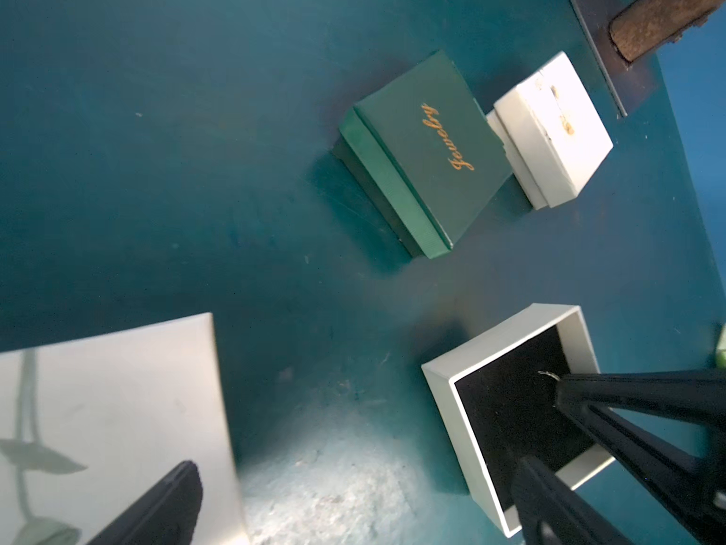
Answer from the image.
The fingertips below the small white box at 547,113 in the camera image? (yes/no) yes
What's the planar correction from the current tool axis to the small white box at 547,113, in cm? right by 13.5 cm; up by 8.3 cm
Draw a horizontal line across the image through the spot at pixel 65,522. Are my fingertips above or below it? above
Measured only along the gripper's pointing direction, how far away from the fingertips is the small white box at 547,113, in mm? approximately 189 mm
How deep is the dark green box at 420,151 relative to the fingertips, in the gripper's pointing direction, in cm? approximately 11.3 cm
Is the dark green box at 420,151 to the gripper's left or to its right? right
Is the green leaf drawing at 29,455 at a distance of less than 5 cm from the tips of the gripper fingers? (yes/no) no
